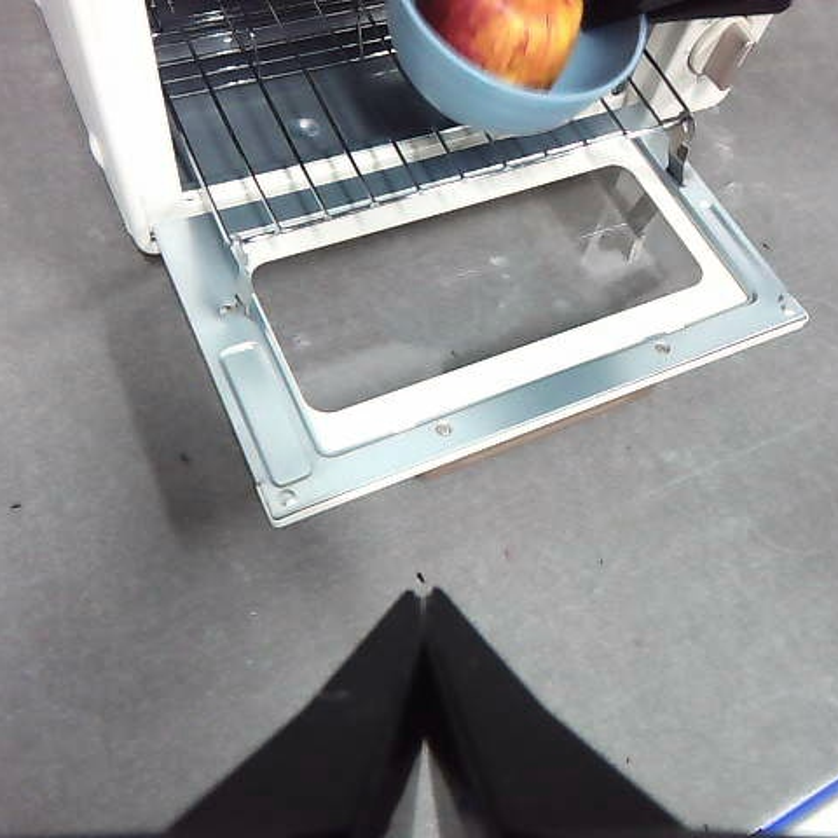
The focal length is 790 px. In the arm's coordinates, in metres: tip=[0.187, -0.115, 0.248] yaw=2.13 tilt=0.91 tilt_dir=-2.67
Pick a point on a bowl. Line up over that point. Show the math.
Bowl: at (493, 98)
Spot straight below the gripper: (366, 795)
Offset right in the picture: about 0.039 m
Offset up in the picture: about 0.256 m
Picture right, in the arm's axes = (cos(yaw), sin(yaw)) = (cos(2.13), sin(2.13)) = (-0.531, 0.848)
Picture up, in the arm's axes = (-sin(yaw), cos(yaw)) = (-0.848, -0.531)
Move = offset right * picture right + offset up * picture up = 0.039 * (-0.531, 0.848) + 0.256 * (-0.848, -0.531) = (-0.238, -0.103) m
New position = tip + move = (0.187, -0.115) + (-0.238, -0.103) = (-0.051, -0.218) m
Length of the move = sqrt((-0.238)^2 + (-0.103)^2) = 0.259 m
Lined up to begin with (within 0.02 m)? 0.259 >= 0.02, so no
